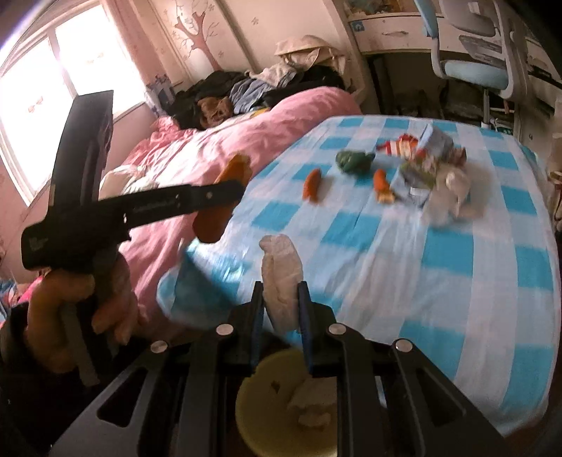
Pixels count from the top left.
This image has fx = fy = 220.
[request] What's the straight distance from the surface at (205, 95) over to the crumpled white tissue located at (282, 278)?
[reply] 136 centimeters
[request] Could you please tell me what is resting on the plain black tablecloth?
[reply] The tablecloth is blue and white checked, not black.
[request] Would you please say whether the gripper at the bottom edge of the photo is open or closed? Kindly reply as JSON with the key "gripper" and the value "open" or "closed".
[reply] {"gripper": "open"}
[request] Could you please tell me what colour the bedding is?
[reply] Pink
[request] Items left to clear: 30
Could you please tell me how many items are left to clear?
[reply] 30 items
